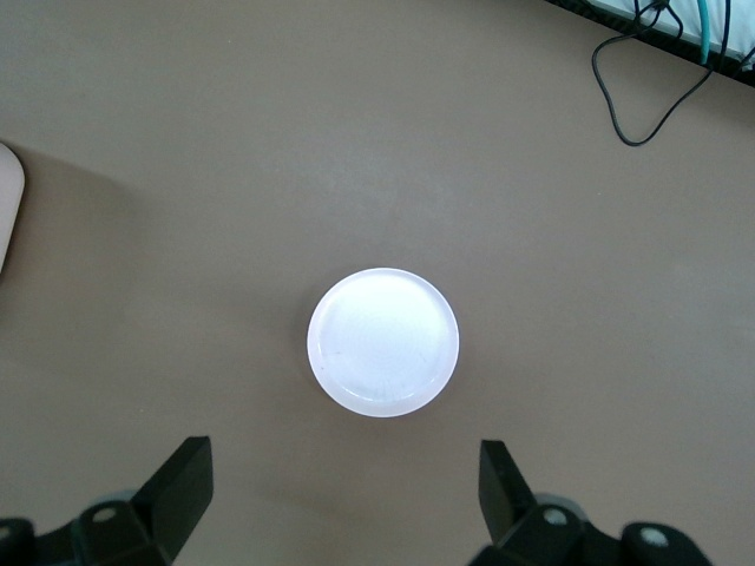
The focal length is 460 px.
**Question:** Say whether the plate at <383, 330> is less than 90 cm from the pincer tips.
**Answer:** yes

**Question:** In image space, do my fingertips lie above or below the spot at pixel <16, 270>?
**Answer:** below

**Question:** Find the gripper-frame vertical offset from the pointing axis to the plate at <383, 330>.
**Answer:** down: 4.4 cm

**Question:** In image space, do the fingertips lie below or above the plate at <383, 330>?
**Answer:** below

